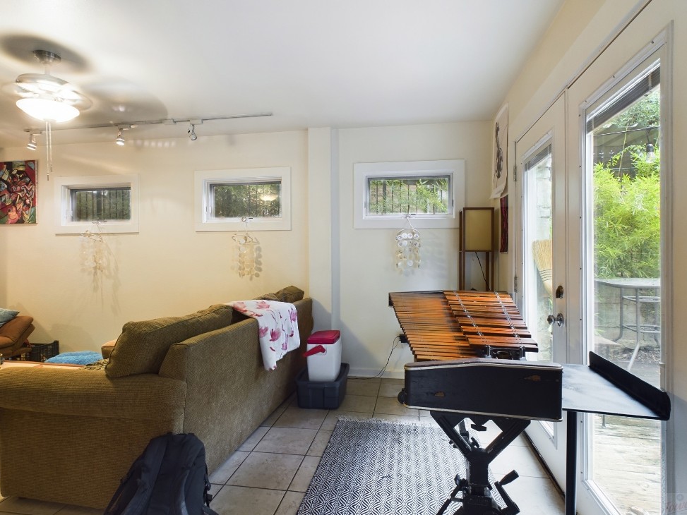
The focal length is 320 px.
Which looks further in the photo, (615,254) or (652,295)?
(615,254)

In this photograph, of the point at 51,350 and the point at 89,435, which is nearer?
the point at 89,435

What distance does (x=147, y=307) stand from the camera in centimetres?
374

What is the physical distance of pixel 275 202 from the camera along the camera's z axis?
11.9ft

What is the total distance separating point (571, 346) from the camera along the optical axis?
4.96 ft

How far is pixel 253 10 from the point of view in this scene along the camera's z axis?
175 cm

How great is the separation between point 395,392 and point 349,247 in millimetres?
1504

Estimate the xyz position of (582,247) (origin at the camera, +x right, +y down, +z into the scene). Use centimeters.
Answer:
(108, -4, 140)

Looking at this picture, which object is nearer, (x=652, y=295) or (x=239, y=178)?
(x=652, y=295)

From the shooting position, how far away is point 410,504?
158 cm

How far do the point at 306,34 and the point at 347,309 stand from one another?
8.00ft

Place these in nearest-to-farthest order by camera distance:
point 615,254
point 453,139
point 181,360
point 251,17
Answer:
point 615,254
point 181,360
point 251,17
point 453,139

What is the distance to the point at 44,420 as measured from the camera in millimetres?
1562

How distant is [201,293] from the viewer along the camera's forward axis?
366 centimetres

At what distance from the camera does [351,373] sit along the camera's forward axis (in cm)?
337

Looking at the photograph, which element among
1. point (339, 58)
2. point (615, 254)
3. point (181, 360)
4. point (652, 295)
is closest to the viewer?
point (652, 295)

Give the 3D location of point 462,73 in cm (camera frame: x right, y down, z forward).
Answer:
(89, -137, 235)

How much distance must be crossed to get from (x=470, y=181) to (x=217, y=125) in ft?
8.83

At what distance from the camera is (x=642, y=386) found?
846mm

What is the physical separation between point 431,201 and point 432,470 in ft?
7.91

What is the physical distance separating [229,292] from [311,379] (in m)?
1.51

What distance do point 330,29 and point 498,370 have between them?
2.02 metres

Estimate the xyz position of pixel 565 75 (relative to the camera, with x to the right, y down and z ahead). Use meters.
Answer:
(1.10, -0.90, 1.55)
